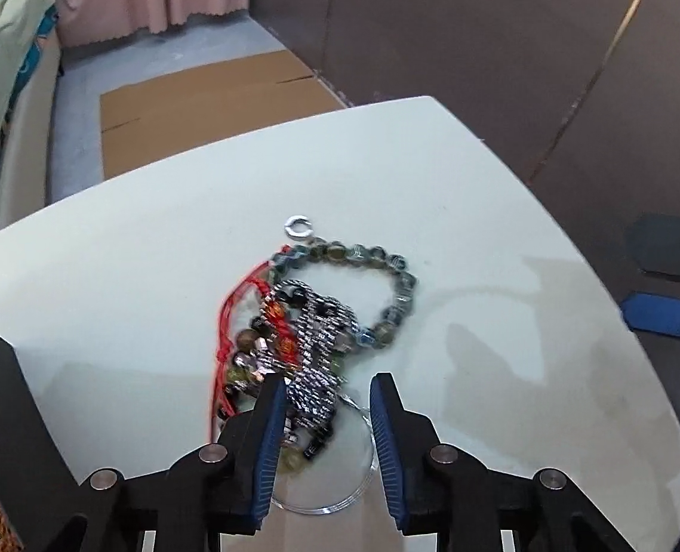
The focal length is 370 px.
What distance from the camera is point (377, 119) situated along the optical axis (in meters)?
0.231

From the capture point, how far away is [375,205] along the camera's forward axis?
19.1cm

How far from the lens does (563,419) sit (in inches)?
5.63

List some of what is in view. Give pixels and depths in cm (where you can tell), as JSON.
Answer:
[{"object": "silver braided chain", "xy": [320, 352]}, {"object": "white tabletop", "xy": [442, 185], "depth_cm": 20.6}]

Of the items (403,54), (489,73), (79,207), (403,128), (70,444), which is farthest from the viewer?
(403,54)

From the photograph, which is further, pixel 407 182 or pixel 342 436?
pixel 407 182

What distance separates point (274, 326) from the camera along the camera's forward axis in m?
0.135

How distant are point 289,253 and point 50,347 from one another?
4.73 inches

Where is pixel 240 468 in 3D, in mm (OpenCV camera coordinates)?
(-22, 43, 72)

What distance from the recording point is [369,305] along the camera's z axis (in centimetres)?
16.1

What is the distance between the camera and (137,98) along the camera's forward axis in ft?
2.962

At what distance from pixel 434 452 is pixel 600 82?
56.2cm

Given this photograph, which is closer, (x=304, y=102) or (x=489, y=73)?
(x=489, y=73)

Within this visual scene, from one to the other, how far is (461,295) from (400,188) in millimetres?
70

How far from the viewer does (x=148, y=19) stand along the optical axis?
3.347 ft

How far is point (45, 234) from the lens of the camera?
5.98 inches

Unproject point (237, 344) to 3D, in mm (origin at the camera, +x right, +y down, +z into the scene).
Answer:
(-40, 26, 137)

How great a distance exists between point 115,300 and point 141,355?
1.20 inches
